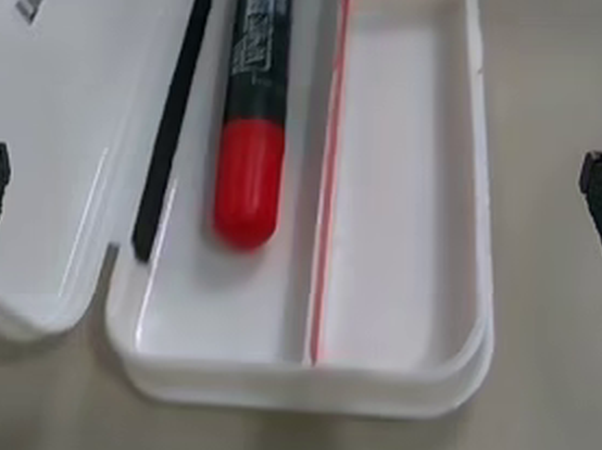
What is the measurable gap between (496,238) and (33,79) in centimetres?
11.5

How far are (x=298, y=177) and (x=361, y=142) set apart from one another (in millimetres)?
20

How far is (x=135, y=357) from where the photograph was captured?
0.198 metres

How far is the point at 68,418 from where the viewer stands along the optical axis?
0.198 m

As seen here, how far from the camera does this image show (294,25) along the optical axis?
262mm

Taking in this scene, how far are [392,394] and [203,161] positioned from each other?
0.086 metres

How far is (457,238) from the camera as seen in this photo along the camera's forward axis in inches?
8.23

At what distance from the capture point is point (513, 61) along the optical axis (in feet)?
0.794

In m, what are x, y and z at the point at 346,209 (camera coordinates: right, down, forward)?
(0.011, -0.004, 0.220)

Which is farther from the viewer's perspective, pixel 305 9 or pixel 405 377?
pixel 305 9

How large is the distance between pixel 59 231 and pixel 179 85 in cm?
7.1

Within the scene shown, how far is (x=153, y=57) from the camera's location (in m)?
0.235

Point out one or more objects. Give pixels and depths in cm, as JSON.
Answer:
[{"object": "thin red divider", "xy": [331, 142], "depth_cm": 23.0}]

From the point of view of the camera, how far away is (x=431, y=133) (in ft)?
0.753

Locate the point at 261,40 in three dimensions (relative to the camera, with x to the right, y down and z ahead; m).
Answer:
(-0.011, -0.053, 0.239)

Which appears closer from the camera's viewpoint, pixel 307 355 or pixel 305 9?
pixel 307 355

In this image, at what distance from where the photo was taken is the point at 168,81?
0.241 m
